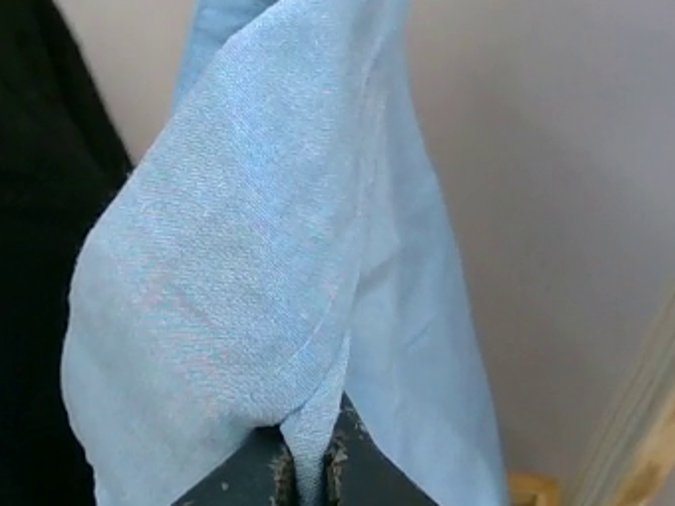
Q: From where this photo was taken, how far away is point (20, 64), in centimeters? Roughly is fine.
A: 41 centimeters.
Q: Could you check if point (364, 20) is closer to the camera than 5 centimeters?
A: No.
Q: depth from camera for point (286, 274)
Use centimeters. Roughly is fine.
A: 11 centimeters.
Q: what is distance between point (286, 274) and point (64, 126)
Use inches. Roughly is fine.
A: 15 inches.
